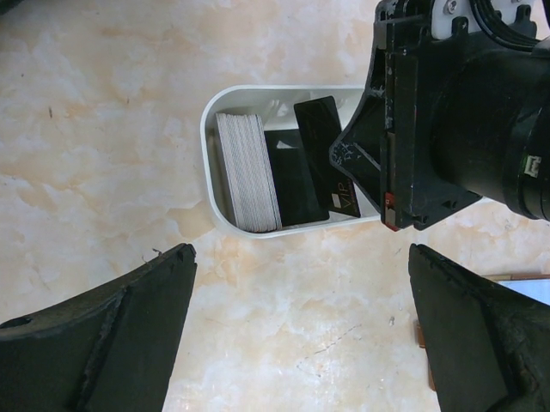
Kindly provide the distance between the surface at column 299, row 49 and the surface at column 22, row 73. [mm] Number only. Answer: 228
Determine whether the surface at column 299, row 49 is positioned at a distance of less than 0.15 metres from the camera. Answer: No
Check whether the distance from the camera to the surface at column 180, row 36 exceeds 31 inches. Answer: No
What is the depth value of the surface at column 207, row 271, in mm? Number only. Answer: 305
